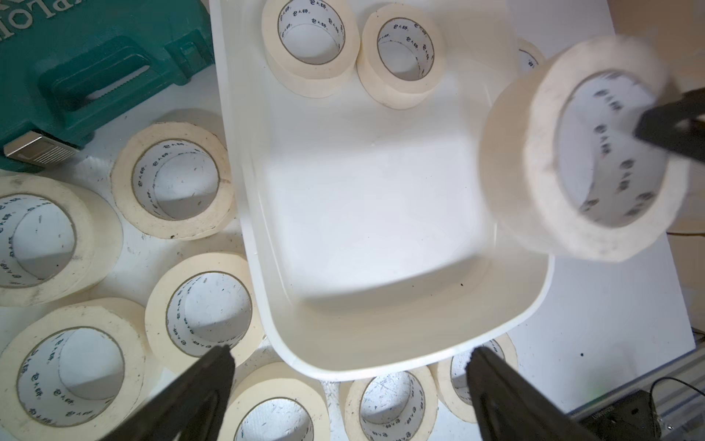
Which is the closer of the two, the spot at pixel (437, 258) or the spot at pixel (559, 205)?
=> spot at pixel (559, 205)
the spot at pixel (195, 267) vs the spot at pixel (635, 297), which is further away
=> spot at pixel (635, 297)
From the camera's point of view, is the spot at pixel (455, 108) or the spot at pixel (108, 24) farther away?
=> spot at pixel (455, 108)
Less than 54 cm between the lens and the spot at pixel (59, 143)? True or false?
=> true
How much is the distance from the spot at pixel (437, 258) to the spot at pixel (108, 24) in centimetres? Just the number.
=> 43.1
